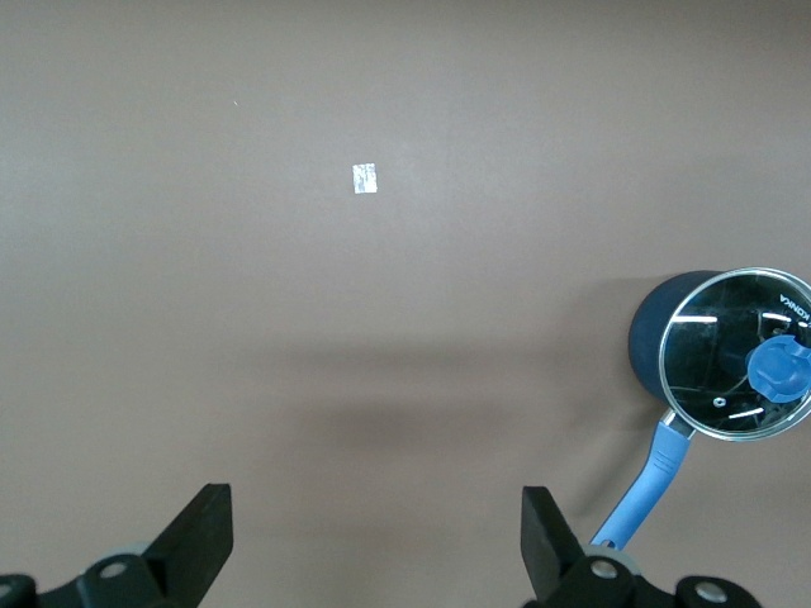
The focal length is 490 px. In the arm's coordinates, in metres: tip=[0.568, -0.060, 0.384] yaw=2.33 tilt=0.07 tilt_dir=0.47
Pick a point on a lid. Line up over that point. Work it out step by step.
Lid: at (736, 341)
Spot straight below the gripper: (407, 312)
Gap right in the picture ≈ 0.318 m
Gap up in the picture ≈ -0.019 m
Picture right, in the arm's axes = (cos(yaw), sin(yaw)) = (cos(2.33), sin(2.33)) = (-0.688, 0.725)
Picture up, in the arm's axes = (-sin(yaw), cos(yaw)) = (-0.725, -0.688)
Move = gap right · picture right + gap up · picture up = 0.318 · (-0.688, 0.725) + (-0.019) · (-0.725, -0.688) = (-0.205, 0.244) m
Target = tip + move = (0.568, -0.060) + (-0.205, 0.244) = (0.363, 0.184) m
Distance to move = √((-0.205)² + 0.244²) = 0.319 m
Already lined up (within 0.02 m)? 0.319 ≥ 0.02, so no
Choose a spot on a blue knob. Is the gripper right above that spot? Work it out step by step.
Blue knob: at (778, 366)
Spot straight below the gripper: (407, 312)
Gap right in the picture ≈ 0.329 m
Gap up in the picture ≈ -0.032 m
Picture right, in the arm's axes = (cos(yaw), sin(yaw)) = (cos(2.33), sin(2.33)) = (-0.688, 0.725)
Picture up, in the arm's axes = (-sin(yaw), cos(yaw)) = (-0.725, -0.688)
Move = gap right · picture right + gap up · picture up = 0.329 · (-0.688, 0.725) + (-0.032) · (-0.725, -0.688) = (-0.203, 0.261) m
Target = tip + move = (0.568, -0.060) + (-0.203, 0.261) = (0.365, 0.201) m
Distance to move = √((-0.203)² + 0.261²) = 0.331 m
Lined up (within 0.02 m)? 0.331 ≥ 0.02, so no
